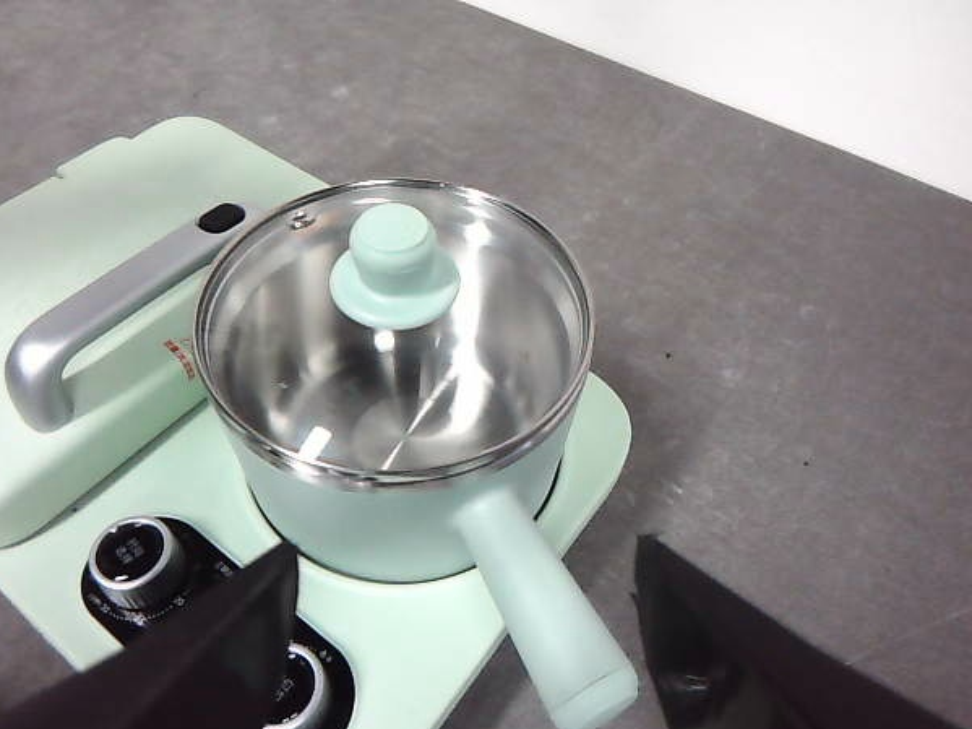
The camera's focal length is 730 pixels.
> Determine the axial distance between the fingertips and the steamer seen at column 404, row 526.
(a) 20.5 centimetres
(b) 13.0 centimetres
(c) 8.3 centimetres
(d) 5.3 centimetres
(b)
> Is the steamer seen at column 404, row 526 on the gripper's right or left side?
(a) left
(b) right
(a)
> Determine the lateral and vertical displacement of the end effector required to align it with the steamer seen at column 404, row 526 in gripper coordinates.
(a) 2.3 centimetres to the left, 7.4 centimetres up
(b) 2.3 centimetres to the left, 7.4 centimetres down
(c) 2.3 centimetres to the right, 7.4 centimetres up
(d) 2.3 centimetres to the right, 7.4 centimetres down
(b)
